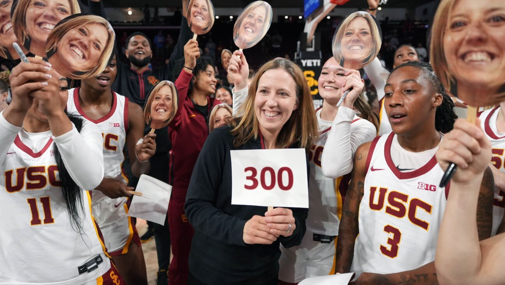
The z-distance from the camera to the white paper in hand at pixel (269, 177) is 141 centimeters.
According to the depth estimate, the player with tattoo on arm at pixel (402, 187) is 146 centimeters from the camera.
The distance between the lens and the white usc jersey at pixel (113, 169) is 214 centimeters.
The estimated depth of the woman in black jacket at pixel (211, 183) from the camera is 155 centimeters.
